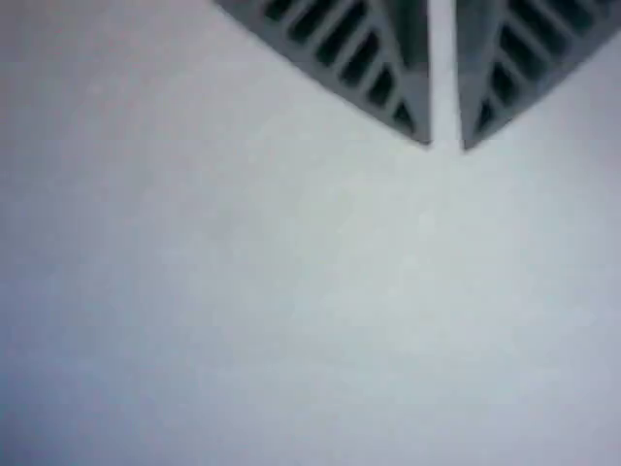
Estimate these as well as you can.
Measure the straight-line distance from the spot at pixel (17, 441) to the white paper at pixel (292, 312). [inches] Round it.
4
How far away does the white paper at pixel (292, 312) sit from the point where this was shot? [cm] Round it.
18
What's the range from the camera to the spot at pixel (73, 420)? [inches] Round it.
6
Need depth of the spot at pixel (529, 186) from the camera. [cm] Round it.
22
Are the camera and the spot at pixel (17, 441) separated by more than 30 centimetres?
Nope
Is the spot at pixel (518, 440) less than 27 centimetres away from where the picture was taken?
Yep
